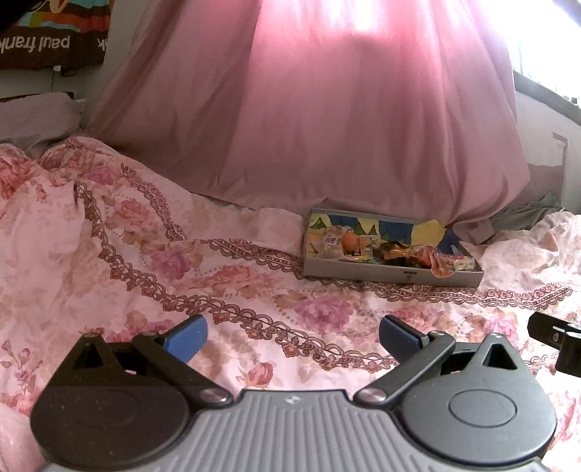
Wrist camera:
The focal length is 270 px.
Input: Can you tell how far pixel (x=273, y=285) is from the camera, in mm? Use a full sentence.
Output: The distance between the lens and pixel (x=273, y=285) is 436 millimeters.
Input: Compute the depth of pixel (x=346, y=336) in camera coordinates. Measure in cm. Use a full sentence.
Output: Pixel (x=346, y=336) lies at roughly 33.9 centimeters from the camera.
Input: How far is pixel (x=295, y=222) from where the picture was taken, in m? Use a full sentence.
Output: The estimated depth of pixel (x=295, y=222) from the camera is 0.577 meters.
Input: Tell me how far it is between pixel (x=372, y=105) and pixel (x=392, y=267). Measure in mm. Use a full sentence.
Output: The distance from pixel (x=372, y=105) to pixel (x=392, y=267) is 501 millimeters.
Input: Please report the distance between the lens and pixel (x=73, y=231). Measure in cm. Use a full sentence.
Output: Along the camera's viewing axis, pixel (x=73, y=231) is 34.2 centimeters out.
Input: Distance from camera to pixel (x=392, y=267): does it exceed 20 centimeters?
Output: yep
